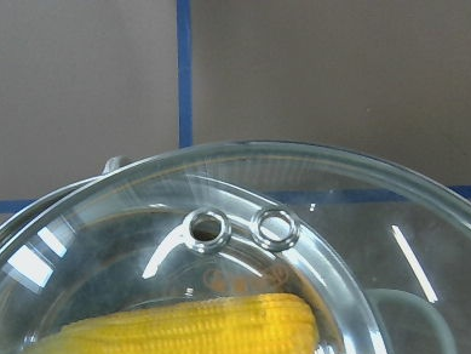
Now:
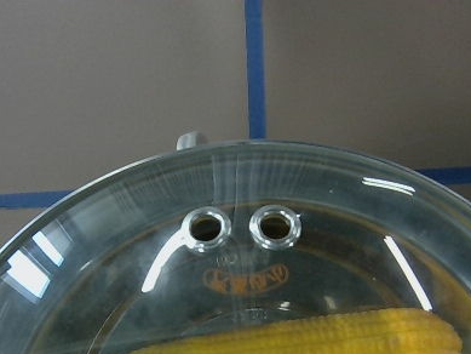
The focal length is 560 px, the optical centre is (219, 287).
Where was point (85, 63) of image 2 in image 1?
[50, 97]
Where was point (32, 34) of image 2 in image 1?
[7, 73]
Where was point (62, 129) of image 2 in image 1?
[29, 149]
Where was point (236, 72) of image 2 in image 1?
[171, 108]
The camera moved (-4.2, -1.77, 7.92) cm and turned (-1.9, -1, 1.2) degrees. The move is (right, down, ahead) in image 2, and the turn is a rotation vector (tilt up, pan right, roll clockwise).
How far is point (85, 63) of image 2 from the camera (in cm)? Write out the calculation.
Match in image 1: (50, 97)
Lens distortion: small
With the camera's turn undone = (50, 97) rotated by (1.9, 1, -1.2) degrees = (55, 81)
Shift in x = 55 - 85 = -30 px
Pixels from centre = 55 - 219 = -164 px
Depth = (focal length * move right - pixels from centre * move ahead) / shift = (560 * (-4.2) - (-164) * 7.92) / (-30) = (-2352 - (-1298.88)) / (-30) = -1053.12 / (-30) = 35.1 cm
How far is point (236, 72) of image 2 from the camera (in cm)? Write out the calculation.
Match in image 1: (171, 108)
Lens distortion: small
With the camera's turn undone = (171, 108) rotated by (1.9, 1, -1.2) degrees = (176, 89)
Shift in x = 176 - 236 = -60 px
Pixels from centre = 176 - 219 = -43 px
Depth = (focal length * move right - pixels from centre * move ahead) / shift = (560 * (-4.2) - (-43) * 7.92) / (-60) = (-2352 - (-340.56)) / (-60) = -2011.44 / (-60) = 33.5 cm
